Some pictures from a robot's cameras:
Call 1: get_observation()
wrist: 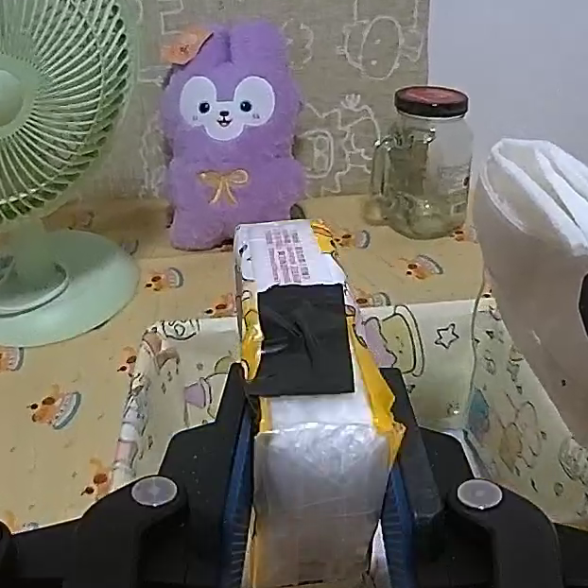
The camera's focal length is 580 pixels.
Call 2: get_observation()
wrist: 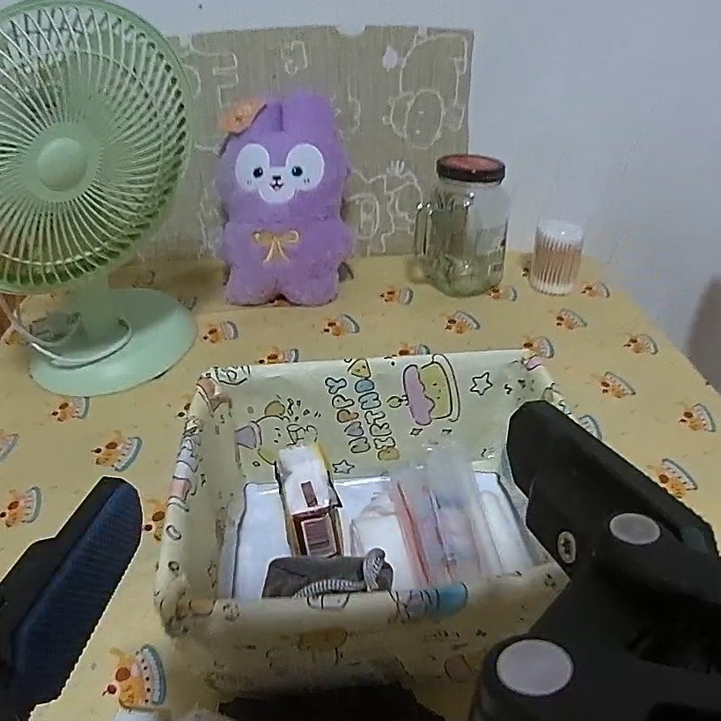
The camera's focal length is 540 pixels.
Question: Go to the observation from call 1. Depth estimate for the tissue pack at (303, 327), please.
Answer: The z-distance from the camera to the tissue pack at (303, 327) is 10.9 centimetres.

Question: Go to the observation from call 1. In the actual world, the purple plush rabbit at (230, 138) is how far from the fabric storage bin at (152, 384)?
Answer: The distance separating the purple plush rabbit at (230, 138) and the fabric storage bin at (152, 384) is roughly 30.8 centimetres.

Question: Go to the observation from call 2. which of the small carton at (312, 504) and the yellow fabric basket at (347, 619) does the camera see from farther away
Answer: In terms of distance to the camera, between the small carton at (312, 504) and the yellow fabric basket at (347, 619) the larger belongs to the small carton.

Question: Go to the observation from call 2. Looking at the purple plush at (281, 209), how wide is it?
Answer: The purple plush at (281, 209) is roughly 12.6 centimetres across.

